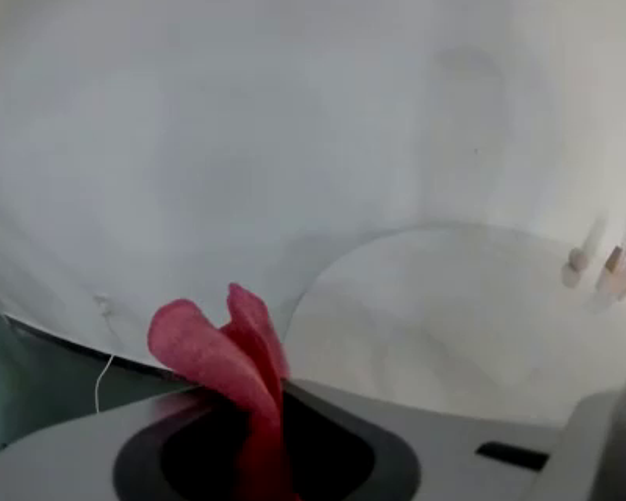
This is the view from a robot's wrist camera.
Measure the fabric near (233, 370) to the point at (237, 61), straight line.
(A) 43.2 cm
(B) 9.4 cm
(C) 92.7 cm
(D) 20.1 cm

(A) 43.2 cm

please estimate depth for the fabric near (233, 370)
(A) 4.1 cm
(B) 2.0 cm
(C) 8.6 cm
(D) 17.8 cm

(C) 8.6 cm

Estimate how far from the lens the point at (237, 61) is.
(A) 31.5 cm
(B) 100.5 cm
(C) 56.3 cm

(A) 31.5 cm

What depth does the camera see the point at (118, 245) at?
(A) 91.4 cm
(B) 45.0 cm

(B) 45.0 cm

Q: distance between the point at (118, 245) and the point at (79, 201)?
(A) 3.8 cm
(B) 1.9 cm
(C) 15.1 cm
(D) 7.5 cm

(C) 15.1 cm

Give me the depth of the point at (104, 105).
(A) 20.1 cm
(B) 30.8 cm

(B) 30.8 cm

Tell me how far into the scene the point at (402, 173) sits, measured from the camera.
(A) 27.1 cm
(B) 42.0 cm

(B) 42.0 cm

